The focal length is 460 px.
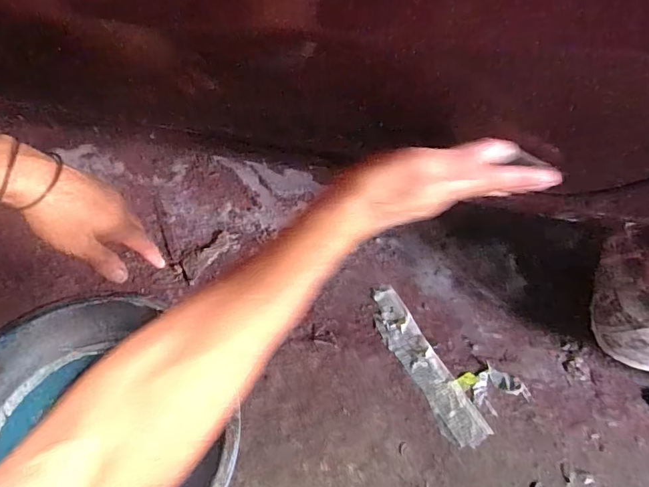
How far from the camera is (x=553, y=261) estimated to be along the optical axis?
0.76 metres

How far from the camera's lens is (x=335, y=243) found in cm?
33.4

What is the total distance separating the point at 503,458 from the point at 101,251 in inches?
21.99

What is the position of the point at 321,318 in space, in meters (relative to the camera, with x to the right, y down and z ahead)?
(-0.005, 0.116, 0.714)

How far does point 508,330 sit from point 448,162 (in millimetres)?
476

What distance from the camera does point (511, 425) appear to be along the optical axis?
2.122 ft

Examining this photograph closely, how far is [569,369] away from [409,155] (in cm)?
52.2

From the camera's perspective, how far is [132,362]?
283 mm

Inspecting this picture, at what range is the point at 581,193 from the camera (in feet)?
1.39

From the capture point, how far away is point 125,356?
0.29m

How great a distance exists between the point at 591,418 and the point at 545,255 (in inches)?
9.71

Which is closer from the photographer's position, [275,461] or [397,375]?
[275,461]

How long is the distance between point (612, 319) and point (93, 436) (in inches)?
23.11

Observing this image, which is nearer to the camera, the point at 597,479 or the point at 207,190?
the point at 597,479

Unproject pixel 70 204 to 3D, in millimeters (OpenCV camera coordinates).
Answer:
(-223, -34, 391)

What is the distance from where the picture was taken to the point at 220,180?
2.751 feet

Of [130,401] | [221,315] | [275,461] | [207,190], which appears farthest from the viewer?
[207,190]

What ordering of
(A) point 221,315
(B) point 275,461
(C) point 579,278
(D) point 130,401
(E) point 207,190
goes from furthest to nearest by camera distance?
(E) point 207,190
(C) point 579,278
(B) point 275,461
(A) point 221,315
(D) point 130,401

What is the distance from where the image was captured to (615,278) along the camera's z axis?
1.874ft

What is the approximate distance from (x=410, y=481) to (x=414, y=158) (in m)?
0.45

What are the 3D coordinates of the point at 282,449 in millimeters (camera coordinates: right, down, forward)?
(-56, 271, 606)

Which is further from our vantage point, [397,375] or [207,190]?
[207,190]

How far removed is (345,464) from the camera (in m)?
0.60
